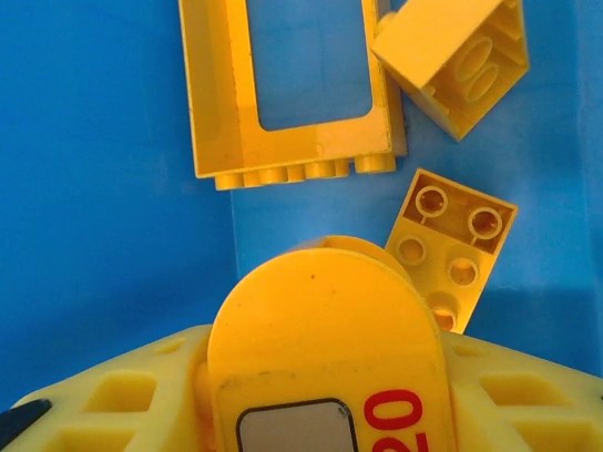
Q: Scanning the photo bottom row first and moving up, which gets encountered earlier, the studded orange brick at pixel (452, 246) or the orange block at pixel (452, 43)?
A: the studded orange brick
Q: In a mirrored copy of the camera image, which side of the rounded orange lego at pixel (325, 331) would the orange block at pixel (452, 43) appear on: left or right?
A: left
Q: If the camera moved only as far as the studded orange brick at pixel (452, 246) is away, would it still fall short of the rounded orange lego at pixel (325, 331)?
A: no
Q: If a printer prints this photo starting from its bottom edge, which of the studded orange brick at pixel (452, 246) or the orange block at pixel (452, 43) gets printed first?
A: the studded orange brick
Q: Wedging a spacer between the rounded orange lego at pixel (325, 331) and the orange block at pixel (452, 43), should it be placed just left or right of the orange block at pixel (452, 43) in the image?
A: left
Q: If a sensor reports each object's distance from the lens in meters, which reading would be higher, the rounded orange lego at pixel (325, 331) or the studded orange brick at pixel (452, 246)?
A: the studded orange brick
